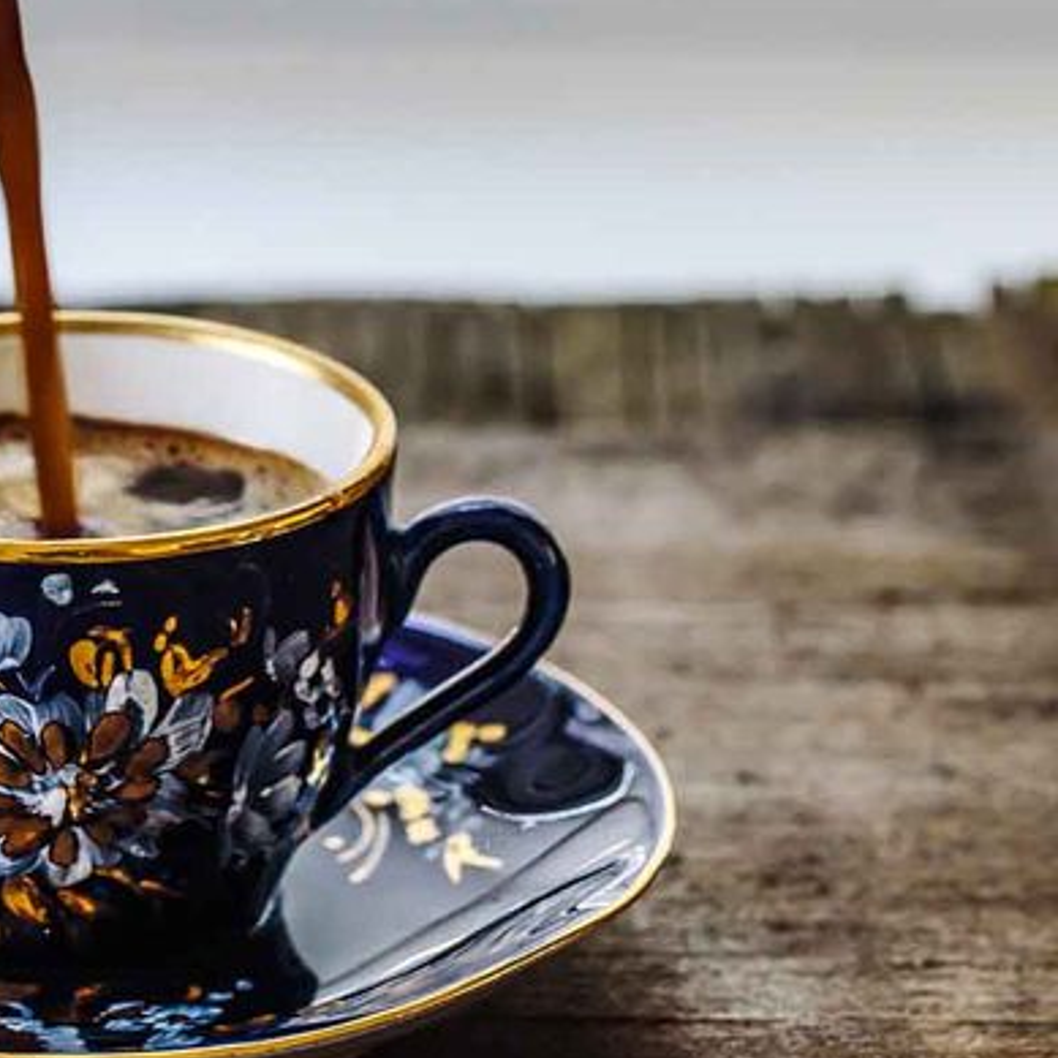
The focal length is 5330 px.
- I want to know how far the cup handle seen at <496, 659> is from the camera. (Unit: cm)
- 55.6 centimetres
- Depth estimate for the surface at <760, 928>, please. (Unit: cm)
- 55.6 centimetres
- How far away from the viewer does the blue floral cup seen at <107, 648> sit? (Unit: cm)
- 52.3 centimetres
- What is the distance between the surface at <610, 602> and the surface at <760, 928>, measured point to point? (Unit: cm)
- 9.1 centimetres
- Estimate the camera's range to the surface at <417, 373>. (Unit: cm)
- 71.4 centimetres
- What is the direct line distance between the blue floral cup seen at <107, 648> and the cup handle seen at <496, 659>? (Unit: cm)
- 5.3 centimetres
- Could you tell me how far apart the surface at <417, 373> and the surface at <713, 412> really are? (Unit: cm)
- 4.0 centimetres
